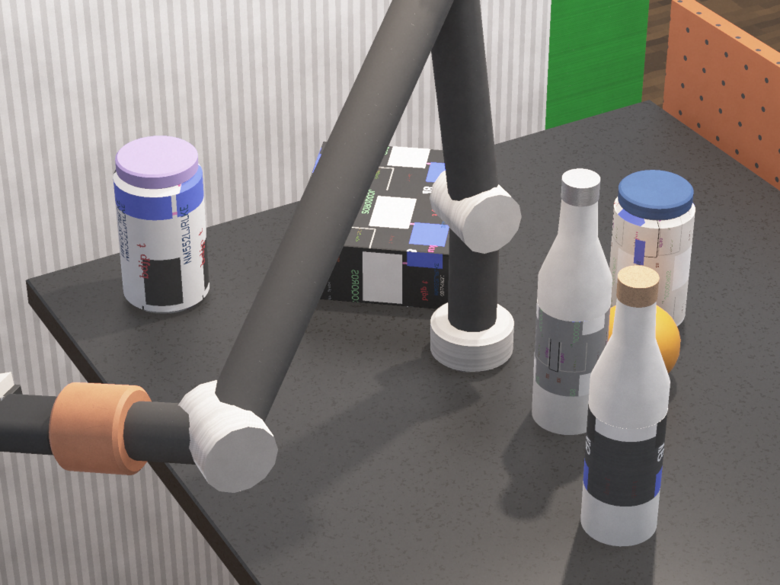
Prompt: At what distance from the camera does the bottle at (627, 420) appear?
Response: Approximately 1.48 m.

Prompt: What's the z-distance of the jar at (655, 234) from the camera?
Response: Approximately 1.72 m.

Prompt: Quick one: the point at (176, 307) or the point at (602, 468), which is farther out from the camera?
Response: The point at (176, 307).

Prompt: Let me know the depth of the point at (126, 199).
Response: Approximately 1.75 m.

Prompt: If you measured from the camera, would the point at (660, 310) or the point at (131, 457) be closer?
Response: The point at (131, 457).

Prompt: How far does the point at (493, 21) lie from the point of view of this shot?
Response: Approximately 2.28 m.

